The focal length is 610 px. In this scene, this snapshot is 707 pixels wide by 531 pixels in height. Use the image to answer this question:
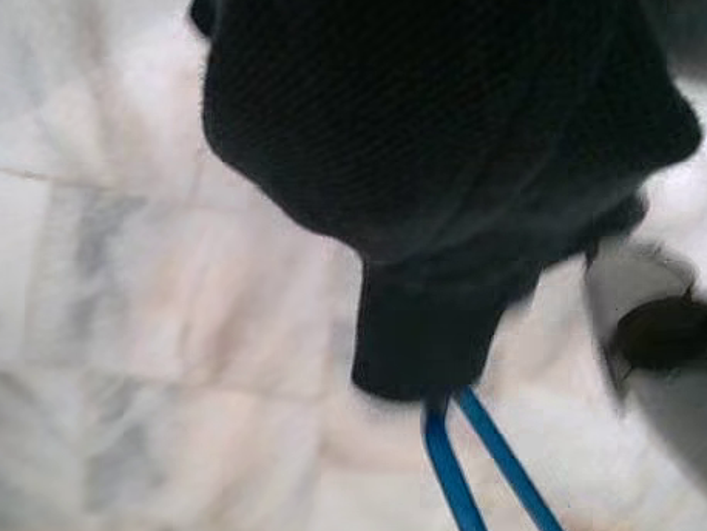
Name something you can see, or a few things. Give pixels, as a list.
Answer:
- black garment (428, 99)

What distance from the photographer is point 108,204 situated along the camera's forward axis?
0.779m

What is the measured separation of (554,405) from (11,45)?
2.794ft

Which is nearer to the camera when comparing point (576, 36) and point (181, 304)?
point (576, 36)

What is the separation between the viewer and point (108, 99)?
729 millimetres

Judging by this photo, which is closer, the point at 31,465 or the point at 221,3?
the point at 221,3

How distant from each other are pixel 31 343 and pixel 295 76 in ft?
2.980

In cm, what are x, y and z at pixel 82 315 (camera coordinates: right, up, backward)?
(-38.0, -7.0, -84.0)

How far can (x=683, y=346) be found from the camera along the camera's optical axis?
0.413 metres

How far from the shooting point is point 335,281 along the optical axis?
81.9cm

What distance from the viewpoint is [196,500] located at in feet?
3.130

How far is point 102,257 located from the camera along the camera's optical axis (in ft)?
2.649

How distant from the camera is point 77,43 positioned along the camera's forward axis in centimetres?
70.4

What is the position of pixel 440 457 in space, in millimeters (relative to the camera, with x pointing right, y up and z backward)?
(32, -70, -229)

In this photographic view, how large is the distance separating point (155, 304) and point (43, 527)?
456 mm

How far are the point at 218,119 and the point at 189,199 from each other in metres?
0.717

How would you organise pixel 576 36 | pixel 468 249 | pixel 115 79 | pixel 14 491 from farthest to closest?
pixel 14 491, pixel 115 79, pixel 468 249, pixel 576 36

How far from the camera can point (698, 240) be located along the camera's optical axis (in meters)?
0.789
